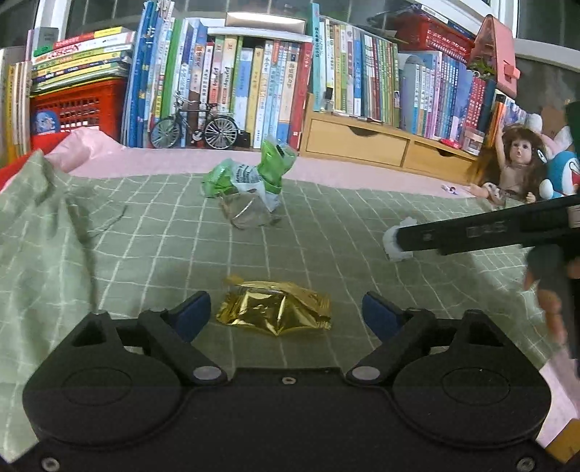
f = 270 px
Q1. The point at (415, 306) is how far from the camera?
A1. 20 centimeters

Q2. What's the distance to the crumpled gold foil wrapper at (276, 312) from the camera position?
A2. 15 centimeters

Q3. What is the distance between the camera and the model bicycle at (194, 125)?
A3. 48 centimeters

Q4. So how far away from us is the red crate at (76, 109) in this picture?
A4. 36 centimeters

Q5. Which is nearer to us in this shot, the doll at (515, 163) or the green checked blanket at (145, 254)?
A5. The green checked blanket

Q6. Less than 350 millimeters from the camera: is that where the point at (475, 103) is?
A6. No

